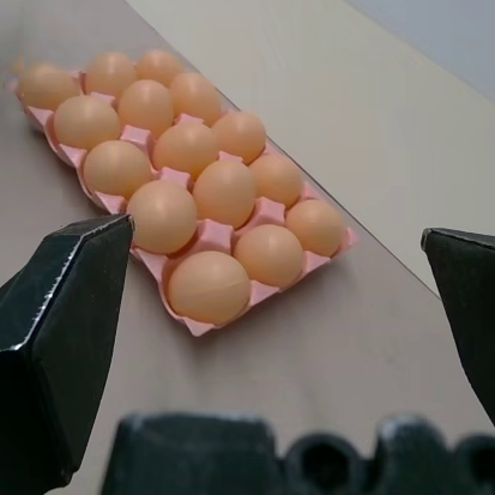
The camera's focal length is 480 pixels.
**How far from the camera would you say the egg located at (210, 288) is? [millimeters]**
Estimated at 238 mm.

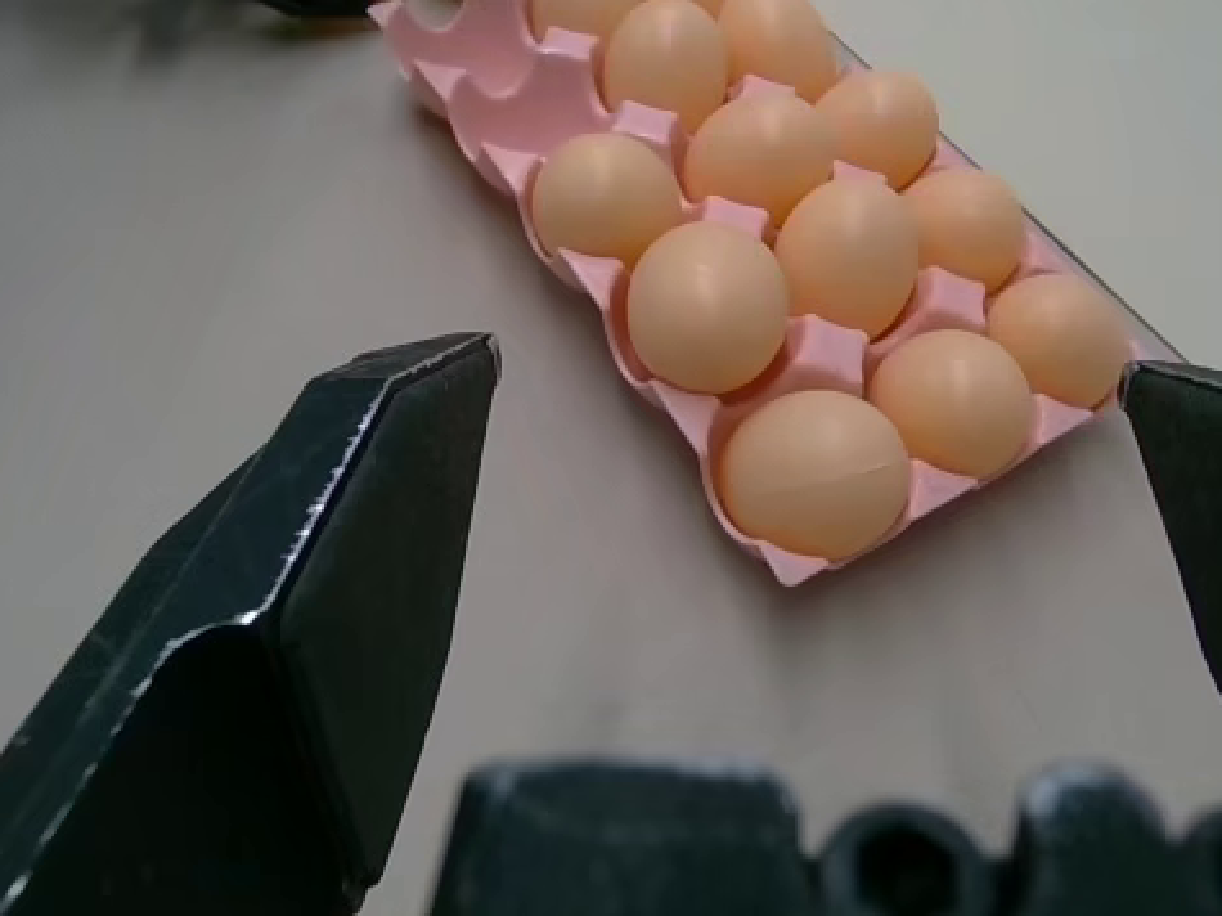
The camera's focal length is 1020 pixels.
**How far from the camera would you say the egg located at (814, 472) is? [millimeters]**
Estimated at 223 mm.

